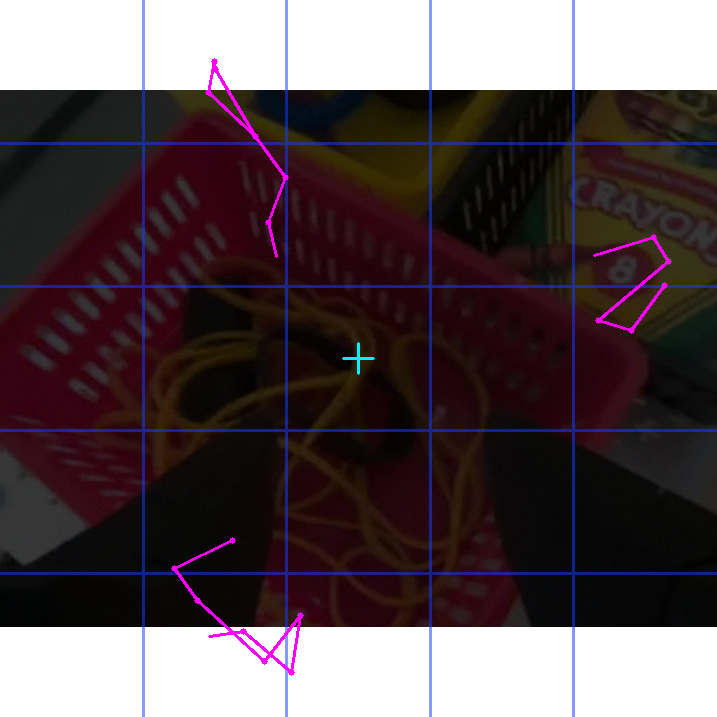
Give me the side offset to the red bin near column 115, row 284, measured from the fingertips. left: 74 millimetres
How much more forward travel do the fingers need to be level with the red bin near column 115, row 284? 91 millimetres
